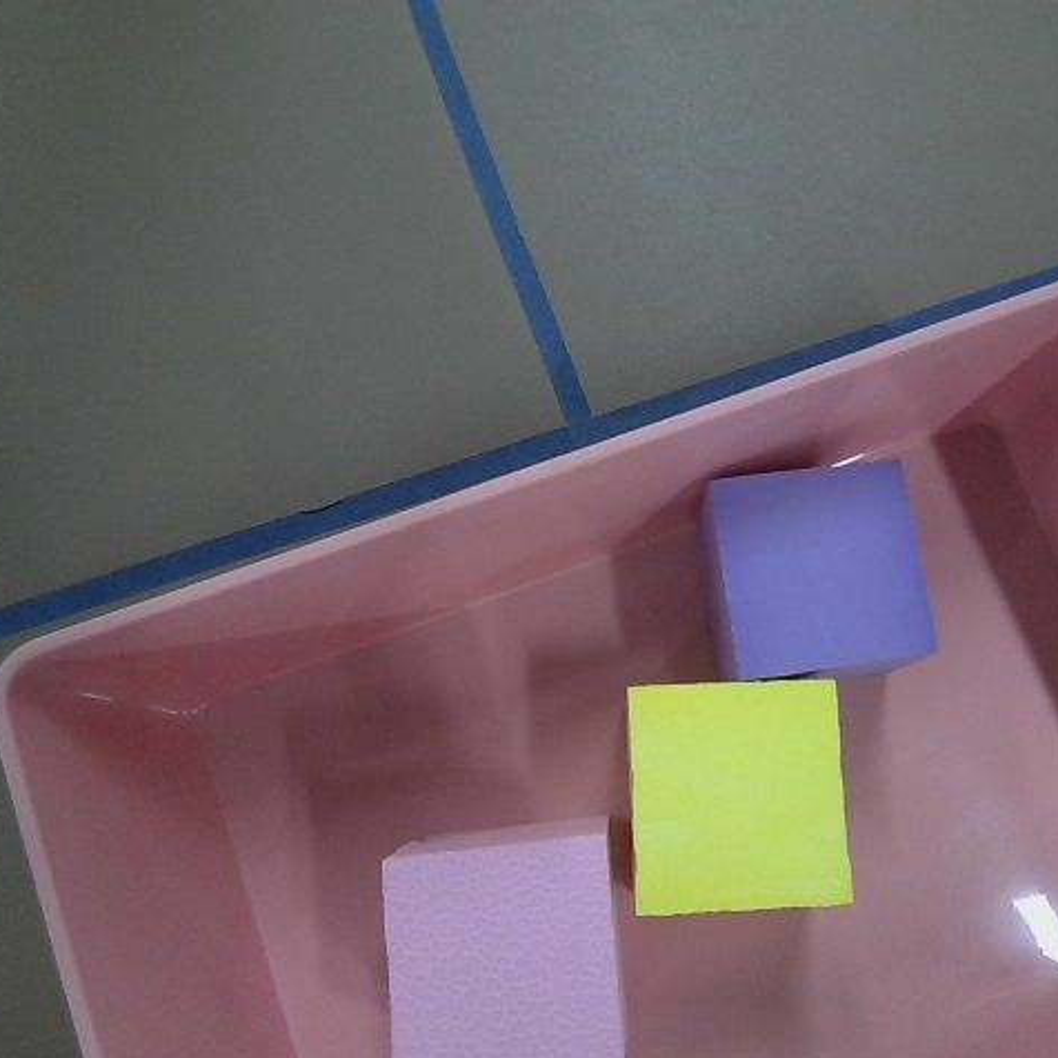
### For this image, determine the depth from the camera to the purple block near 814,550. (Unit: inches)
Depth: 12.1in.

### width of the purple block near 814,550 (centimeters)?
6.3cm

